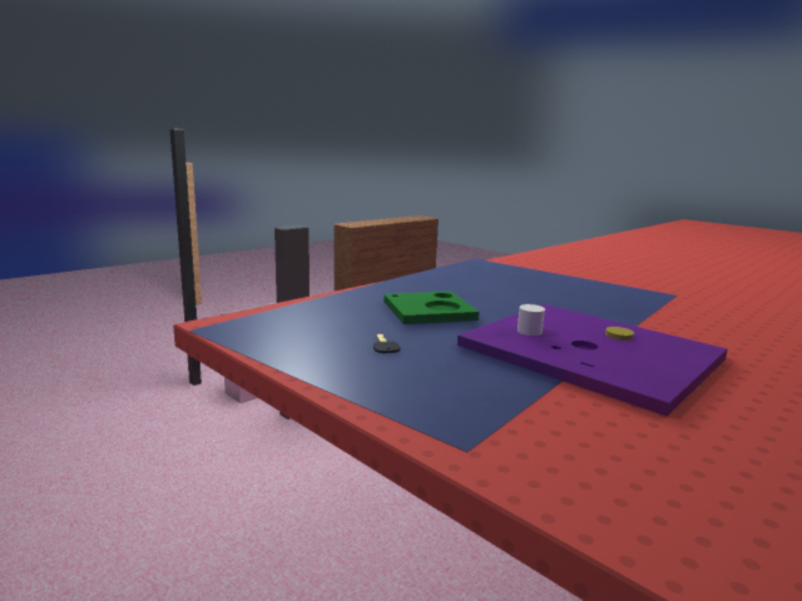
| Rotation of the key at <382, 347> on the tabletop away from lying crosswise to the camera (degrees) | 76° |
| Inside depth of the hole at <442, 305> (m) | 0.007 meters |
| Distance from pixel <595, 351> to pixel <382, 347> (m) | 0.218 meters |
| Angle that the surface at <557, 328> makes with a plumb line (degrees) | 90° |
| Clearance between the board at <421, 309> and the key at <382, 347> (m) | 0.052 meters |
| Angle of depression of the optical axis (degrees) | 16° |
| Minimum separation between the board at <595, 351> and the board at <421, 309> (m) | 0.036 meters |
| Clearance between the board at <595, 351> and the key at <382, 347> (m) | 0.065 meters |
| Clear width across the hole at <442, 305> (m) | 0.046 meters |
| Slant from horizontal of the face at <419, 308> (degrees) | 2° |
